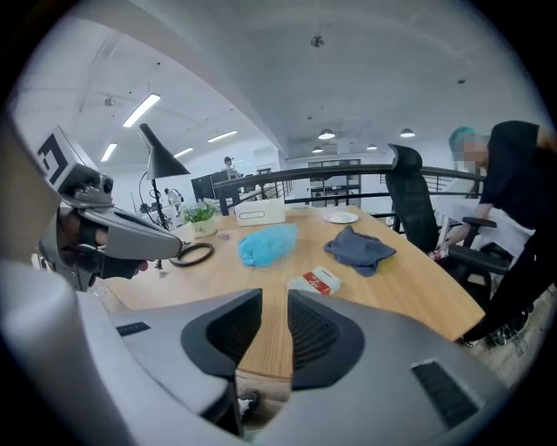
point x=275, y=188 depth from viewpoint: 11.0 feet.
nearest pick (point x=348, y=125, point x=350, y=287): Point x=350, y=287.
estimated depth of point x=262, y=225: 2.1 feet.
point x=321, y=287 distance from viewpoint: 0.7 feet.
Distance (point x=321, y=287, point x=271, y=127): 11.3 feet.
